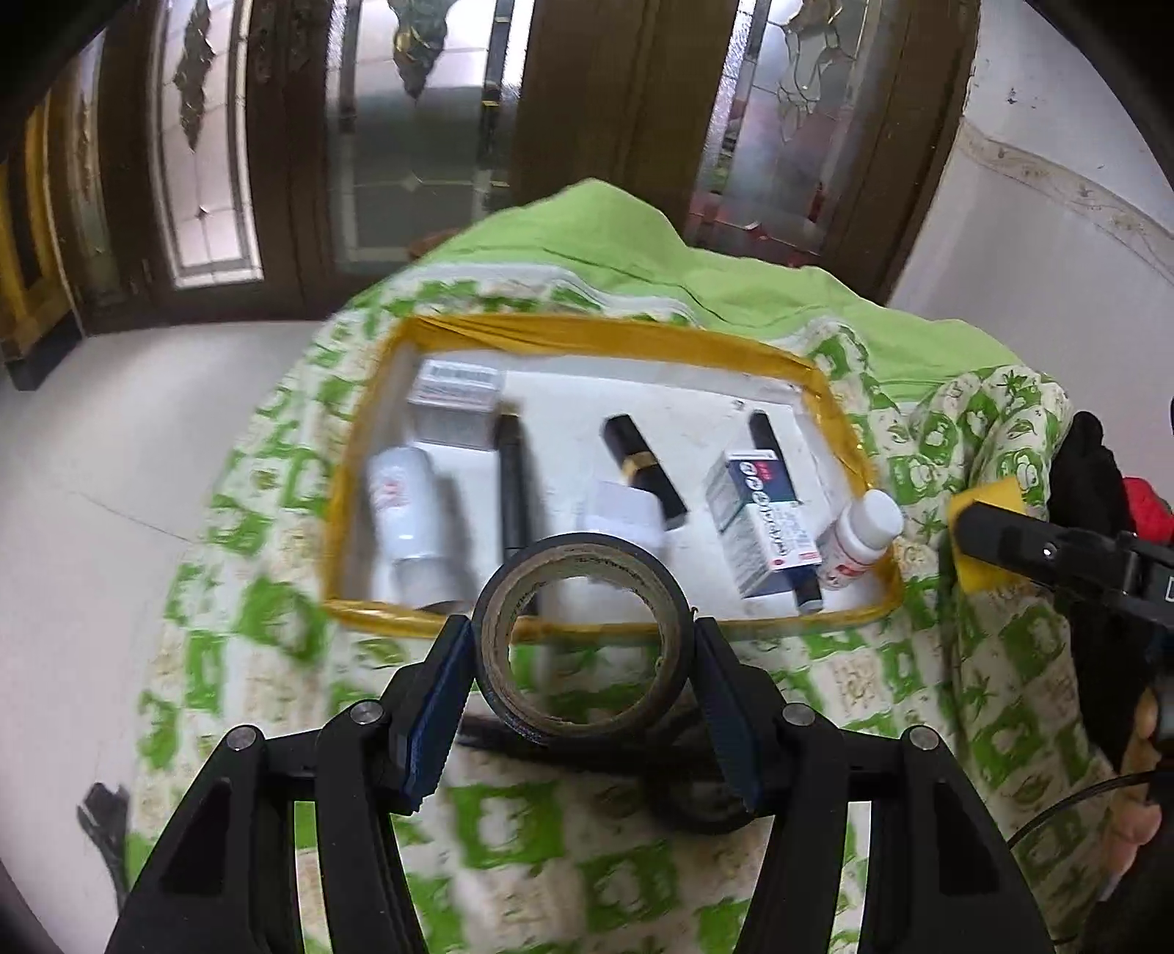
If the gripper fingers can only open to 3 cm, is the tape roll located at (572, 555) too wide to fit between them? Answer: yes
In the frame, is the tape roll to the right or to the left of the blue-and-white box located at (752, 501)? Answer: left
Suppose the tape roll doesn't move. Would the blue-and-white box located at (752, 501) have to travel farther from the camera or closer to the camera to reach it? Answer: closer
